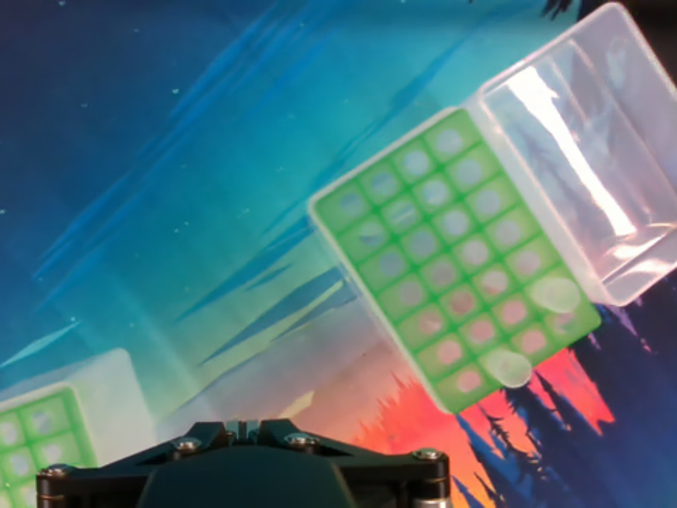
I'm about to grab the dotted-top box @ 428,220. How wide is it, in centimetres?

8.4 cm, roughly.

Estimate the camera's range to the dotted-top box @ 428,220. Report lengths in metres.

Maybe 0.300 m.

